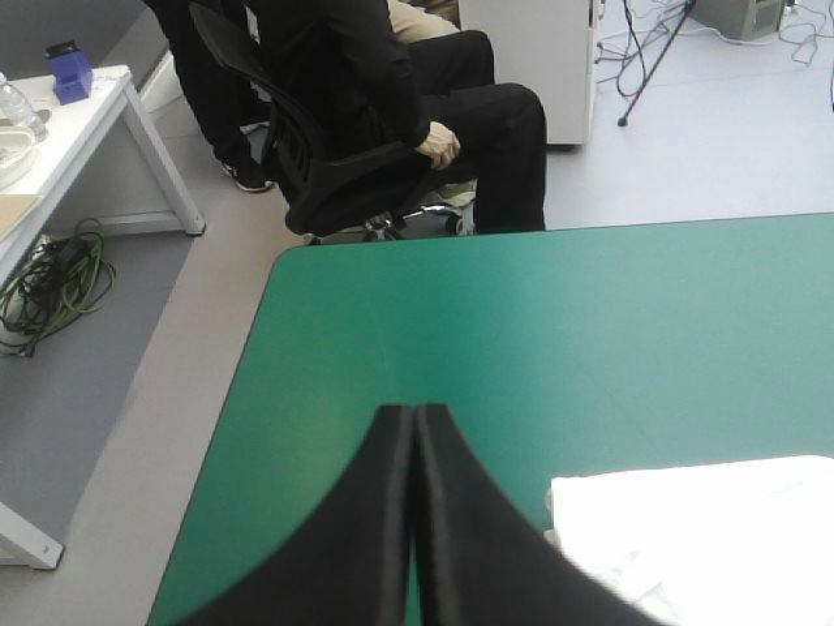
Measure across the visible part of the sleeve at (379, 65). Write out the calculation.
Actual size ≈ 10.7 cm
Edge pixels: (360, 77), (407, 50)
Size in the image = √((407 − 360)² + (77 − 50)²) = 54 px
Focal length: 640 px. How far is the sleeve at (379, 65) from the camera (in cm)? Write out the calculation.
Depth = focal length × actual size / size in the image = 640 × 10.7 / 54 = 126.8 cm
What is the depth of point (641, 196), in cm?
210.6
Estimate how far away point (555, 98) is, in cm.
215.5
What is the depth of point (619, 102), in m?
2.502
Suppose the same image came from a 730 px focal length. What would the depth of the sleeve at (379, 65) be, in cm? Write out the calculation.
Depth = focal length × actual size / size in the image = 730 × 10.7 / 54 = 144.6 cm
